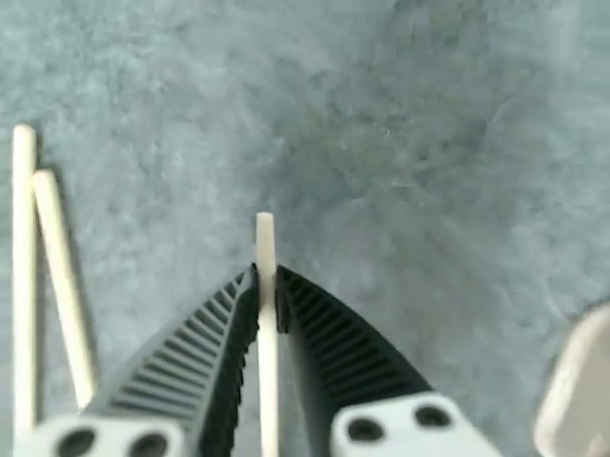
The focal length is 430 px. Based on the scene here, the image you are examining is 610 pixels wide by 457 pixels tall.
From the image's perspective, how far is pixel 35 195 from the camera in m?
0.154

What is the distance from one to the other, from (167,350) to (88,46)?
10.7 cm

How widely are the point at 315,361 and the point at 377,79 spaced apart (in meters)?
0.096

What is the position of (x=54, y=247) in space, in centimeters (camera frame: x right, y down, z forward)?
(-8.8, 0.8, 15.8)

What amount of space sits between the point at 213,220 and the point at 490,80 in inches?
4.19

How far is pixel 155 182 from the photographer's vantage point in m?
0.156

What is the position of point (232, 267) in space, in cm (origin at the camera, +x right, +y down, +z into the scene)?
(-2.5, 1.6, 16.5)

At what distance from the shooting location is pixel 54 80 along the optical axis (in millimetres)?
147

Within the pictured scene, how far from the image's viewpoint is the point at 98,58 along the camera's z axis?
145mm

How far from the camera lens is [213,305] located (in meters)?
0.111

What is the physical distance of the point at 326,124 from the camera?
149 millimetres

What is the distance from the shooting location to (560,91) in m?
0.147

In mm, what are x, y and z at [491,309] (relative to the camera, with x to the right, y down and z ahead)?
(75, 33, 168)

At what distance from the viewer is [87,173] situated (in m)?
0.155

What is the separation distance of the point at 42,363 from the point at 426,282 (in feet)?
0.501

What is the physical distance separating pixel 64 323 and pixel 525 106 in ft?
0.602

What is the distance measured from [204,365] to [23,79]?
0.121 metres

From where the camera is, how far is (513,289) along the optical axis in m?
0.165
